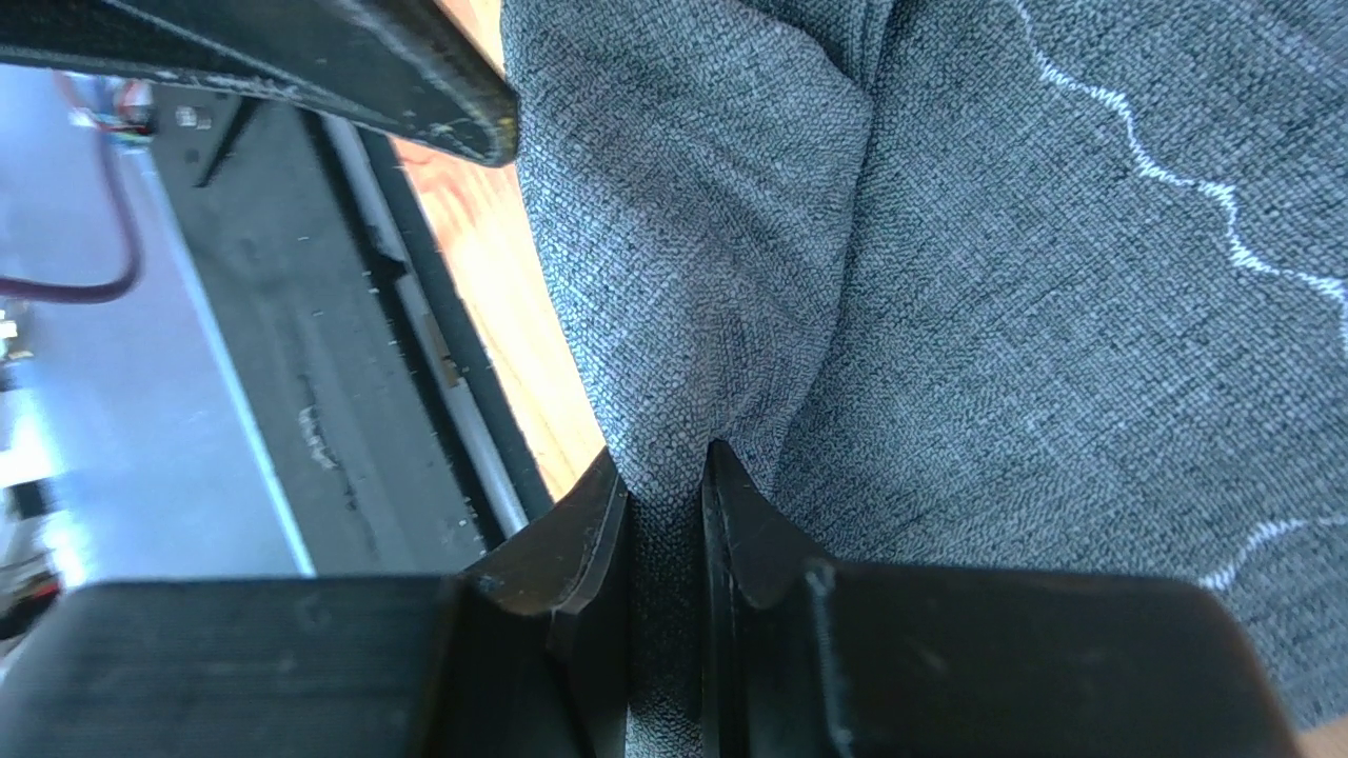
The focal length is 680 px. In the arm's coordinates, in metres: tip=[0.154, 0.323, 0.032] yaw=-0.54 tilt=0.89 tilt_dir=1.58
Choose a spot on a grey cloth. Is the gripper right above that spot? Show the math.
Grey cloth: at (943, 230)
Spot straight below the gripper: (709, 435)
Offset right in the image ≈ 0.052 m
Offset up in the image ≈ 0.047 m
Image right, in the arm's axes = (cos(yaw), sin(yaw)) = (cos(-0.54), sin(-0.54)) = (0.858, -0.514)
Image up, in the arm's axes = (-sin(yaw), cos(yaw)) = (0.514, 0.858)
Move = offset right × image right + offset up × image up = 0.052 × (0.858, -0.514) + 0.047 × (0.514, 0.858) = (0.069, 0.014) m
New position = tip + move = (0.154, 0.323) + (0.069, 0.014) = (0.223, 0.337) m
Length of the move = √(0.069² + 0.014²) = 0.070 m
Lined up (within 0.02 m)? 0.070 ≥ 0.02, so no
